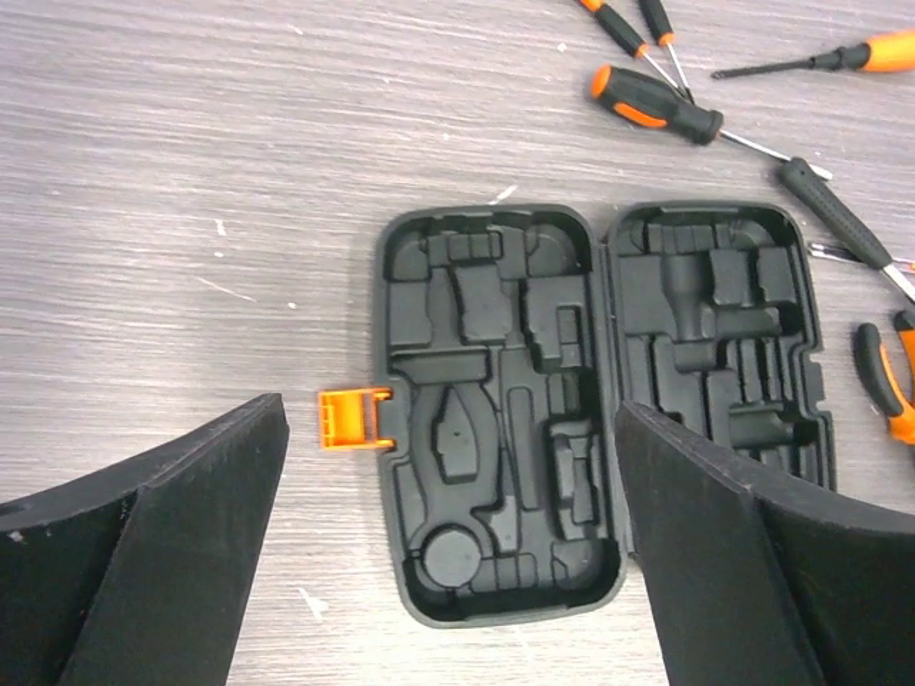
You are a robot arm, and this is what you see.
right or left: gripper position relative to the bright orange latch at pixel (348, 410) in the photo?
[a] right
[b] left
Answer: [a]
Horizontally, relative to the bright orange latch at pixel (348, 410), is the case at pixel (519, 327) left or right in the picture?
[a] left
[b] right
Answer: [b]
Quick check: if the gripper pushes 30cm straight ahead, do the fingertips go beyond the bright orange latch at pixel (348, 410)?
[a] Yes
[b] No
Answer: [a]
